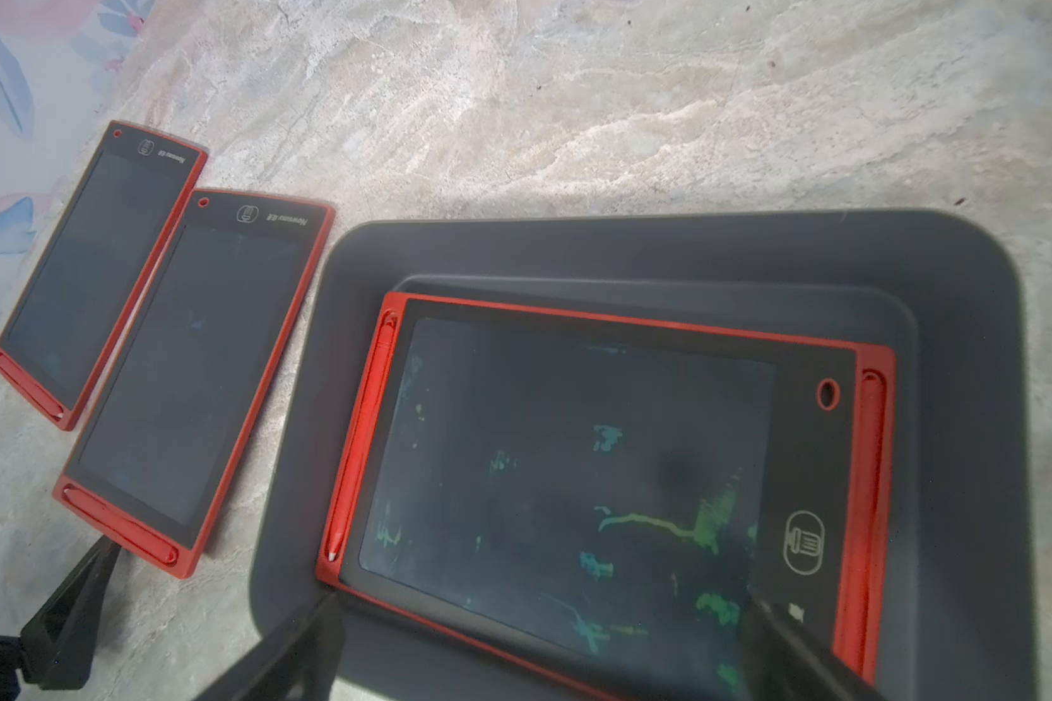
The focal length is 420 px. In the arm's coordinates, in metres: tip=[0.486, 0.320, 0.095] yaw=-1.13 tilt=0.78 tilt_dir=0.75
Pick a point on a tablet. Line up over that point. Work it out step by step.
Tablet: pixel (594, 472)
Going straight down, the gripper lands at: (604, 567)
Gap right in the image ≈ -0.003 m
Gap up in the image ≈ 0.035 m
Image right, in the arm's axes = (cos(yaw), sin(yaw)) = (cos(-1.13), sin(-1.13)) = (0.427, -0.904)
Image up, in the arm's axes = (-sin(yaw), cos(yaw)) = (0.904, 0.427)
Move = gap right * image right + gap up * image up = -0.003 * (0.427, -0.904) + 0.035 * (0.904, 0.427) = (0.030, 0.018) m
Target = tip + move = (0.486, 0.320) + (0.030, 0.018) = (0.516, 0.338) m
Distance to move = sqrt(0.030^2 + 0.018^2) = 0.035 m
Lined up before the move (within 0.02 m)? 0.035 >= 0.02, so no
